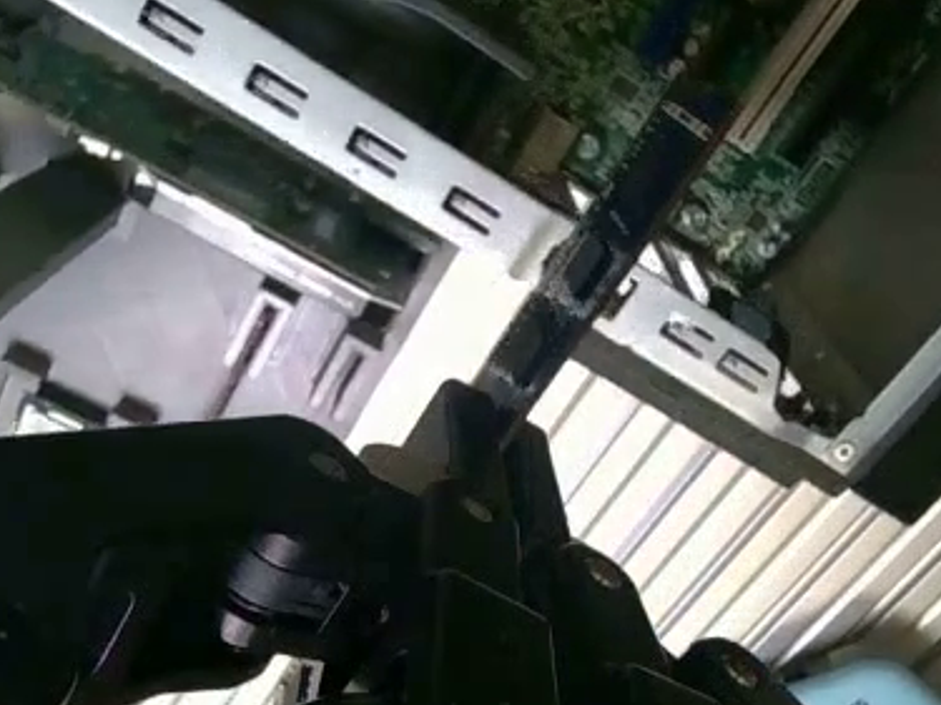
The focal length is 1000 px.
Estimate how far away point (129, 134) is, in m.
0.293
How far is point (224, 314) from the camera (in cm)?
38.7
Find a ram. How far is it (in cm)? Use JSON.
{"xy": [613, 219], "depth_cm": 14.3}
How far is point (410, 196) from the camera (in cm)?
19.9
